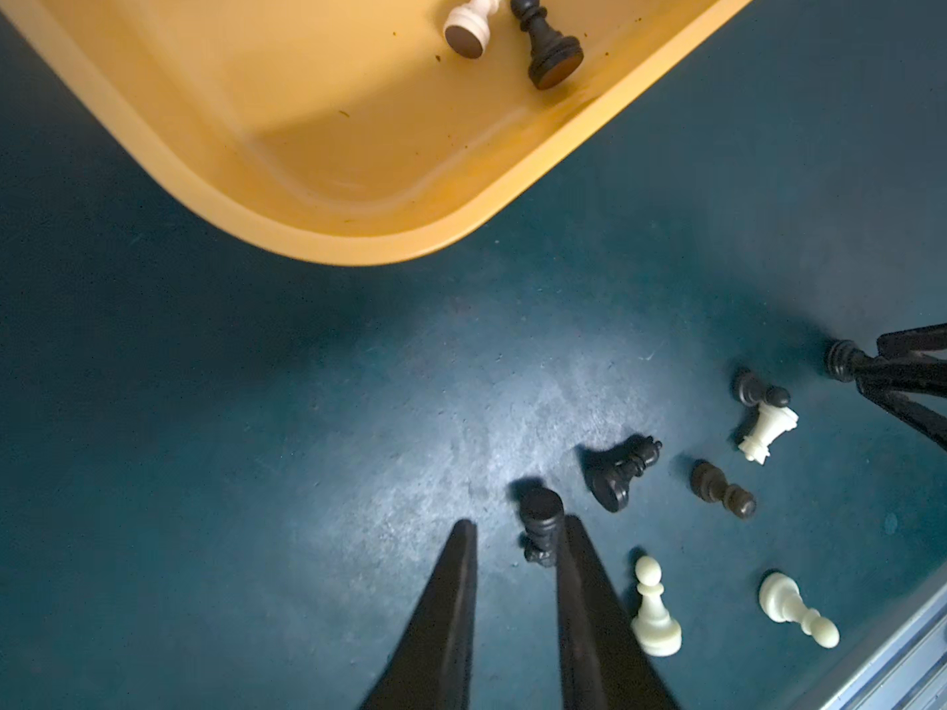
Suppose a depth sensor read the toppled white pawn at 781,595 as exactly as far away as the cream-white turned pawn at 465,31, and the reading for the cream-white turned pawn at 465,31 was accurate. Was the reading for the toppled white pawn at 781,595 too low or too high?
too low
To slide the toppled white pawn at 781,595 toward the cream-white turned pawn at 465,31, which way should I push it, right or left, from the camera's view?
left
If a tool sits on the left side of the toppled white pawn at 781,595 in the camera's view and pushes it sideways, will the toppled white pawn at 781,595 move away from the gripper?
yes
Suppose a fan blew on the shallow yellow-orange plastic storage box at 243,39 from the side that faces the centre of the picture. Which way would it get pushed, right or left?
left
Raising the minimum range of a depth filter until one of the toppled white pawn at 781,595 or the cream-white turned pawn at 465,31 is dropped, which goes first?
the cream-white turned pawn
